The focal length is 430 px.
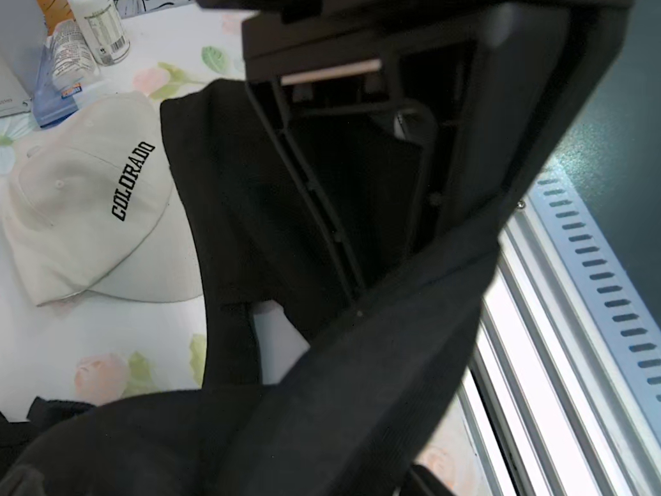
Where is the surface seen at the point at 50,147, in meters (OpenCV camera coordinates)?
(-0.255, -0.087, 0.346)

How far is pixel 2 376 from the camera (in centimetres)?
32.5

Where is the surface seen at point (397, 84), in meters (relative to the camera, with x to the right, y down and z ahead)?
(0.011, -0.028, 0.083)

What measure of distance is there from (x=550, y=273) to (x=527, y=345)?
6.2cm

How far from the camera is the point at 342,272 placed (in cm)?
12.5

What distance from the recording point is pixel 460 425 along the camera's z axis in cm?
34.5

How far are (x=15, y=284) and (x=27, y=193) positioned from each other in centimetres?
9.1

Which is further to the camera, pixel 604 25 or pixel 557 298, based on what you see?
pixel 557 298

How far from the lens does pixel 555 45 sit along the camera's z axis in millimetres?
88

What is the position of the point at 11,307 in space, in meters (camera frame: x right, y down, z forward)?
(-0.303, 0.053, 0.353)

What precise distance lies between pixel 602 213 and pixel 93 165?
43.9 centimetres

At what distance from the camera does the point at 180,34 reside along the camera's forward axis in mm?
522

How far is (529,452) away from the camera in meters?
0.34

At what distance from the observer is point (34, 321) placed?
349 mm

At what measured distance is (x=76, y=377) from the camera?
13.04 inches

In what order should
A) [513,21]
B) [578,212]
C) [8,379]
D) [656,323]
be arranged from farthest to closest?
[578,212] > [656,323] > [8,379] > [513,21]

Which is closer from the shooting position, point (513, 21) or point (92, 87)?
point (513, 21)

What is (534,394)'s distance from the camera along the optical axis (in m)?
0.36

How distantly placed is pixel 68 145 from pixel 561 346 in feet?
1.42

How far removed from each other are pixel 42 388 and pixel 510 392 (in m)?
0.38

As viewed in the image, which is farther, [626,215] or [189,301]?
[626,215]

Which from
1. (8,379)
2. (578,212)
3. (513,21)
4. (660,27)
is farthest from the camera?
(660,27)

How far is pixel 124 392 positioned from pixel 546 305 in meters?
0.35
